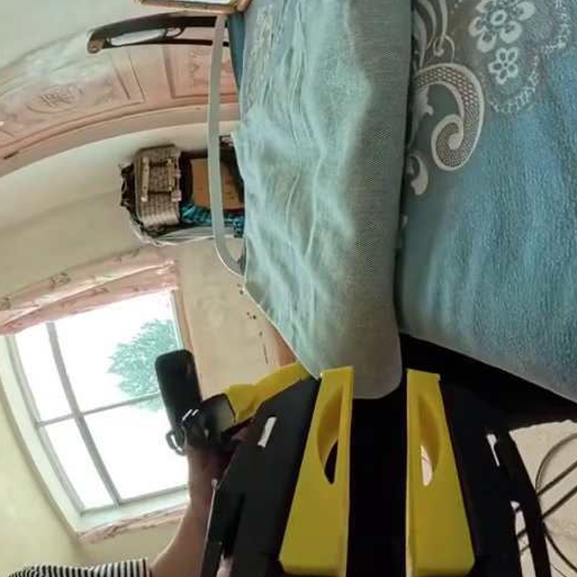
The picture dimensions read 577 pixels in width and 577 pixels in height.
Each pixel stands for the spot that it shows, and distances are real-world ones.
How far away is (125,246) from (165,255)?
36.0 centimetres

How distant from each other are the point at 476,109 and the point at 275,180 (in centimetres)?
22.5

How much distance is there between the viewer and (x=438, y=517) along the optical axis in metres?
0.051

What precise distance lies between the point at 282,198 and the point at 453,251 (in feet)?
0.646

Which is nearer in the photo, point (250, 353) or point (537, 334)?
point (537, 334)

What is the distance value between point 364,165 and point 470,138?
0.063 metres

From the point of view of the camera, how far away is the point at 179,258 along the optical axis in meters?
2.638

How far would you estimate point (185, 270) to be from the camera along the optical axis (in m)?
2.668

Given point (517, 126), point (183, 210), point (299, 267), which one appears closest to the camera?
point (517, 126)

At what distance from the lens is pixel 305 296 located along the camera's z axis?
0.805 ft

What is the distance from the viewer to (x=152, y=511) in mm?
2785

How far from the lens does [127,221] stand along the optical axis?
98.77 inches

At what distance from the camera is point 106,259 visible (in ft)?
8.205

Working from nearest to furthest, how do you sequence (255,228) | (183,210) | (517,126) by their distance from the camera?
1. (517,126)
2. (255,228)
3. (183,210)

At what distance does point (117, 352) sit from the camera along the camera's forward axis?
2800 mm

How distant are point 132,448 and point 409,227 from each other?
3.680 m

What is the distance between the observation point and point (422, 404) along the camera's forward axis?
90mm

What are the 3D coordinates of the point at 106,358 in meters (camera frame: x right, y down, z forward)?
(-1.761, 0.528, 2.793)

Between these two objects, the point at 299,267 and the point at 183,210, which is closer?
the point at 299,267

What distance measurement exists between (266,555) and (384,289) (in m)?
0.150

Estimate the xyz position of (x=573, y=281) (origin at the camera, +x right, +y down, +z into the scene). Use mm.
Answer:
(82, -8, 69)

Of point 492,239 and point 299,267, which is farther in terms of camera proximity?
point 299,267

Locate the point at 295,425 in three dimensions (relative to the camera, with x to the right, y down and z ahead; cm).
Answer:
(0.1, 3.9, 8.7)
